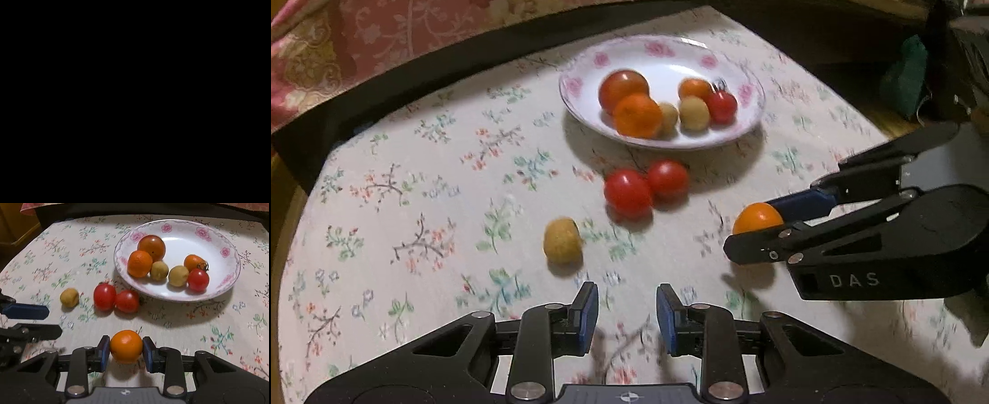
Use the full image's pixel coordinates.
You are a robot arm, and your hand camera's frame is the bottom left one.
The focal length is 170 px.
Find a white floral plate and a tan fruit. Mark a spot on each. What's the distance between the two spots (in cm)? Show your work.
White floral plate: pixel (203, 247), depth ≈ 25.2 cm
Tan fruit: pixel (69, 298), depth ≈ 22.3 cm
Gap in the image plane ≈ 22.3 cm
Depth gap = 25.2 - 22.3 = 2.9 cm
Total distance = √(gap in the image plane² + depth gap²) = √(22.3² + 2.9²) = 22.5 cm
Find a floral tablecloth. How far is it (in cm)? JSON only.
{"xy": [259, 347], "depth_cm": 15.0}
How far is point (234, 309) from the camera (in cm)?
18.9
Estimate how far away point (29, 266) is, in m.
0.310
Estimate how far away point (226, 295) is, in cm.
20.3
